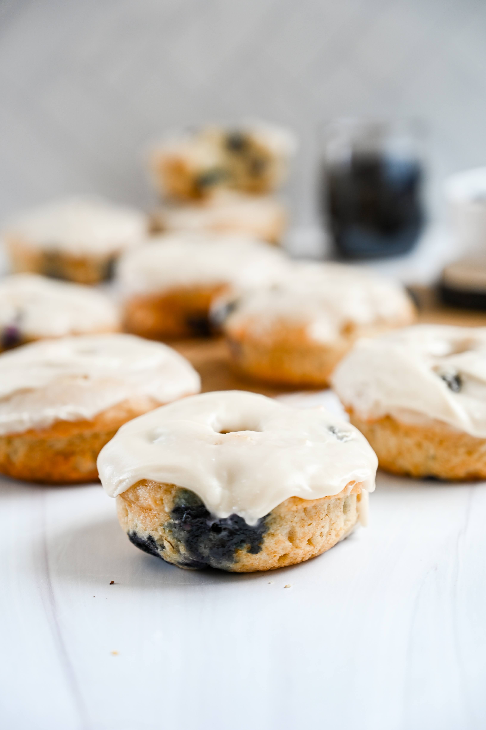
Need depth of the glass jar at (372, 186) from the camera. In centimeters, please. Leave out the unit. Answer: 66.5
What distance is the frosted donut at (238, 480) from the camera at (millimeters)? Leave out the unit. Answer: 322
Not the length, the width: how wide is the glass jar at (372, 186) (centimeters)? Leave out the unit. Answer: 6.2
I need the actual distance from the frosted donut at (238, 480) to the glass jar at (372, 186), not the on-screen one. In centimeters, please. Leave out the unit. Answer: 37.9
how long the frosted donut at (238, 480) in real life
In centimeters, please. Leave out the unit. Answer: 8.1
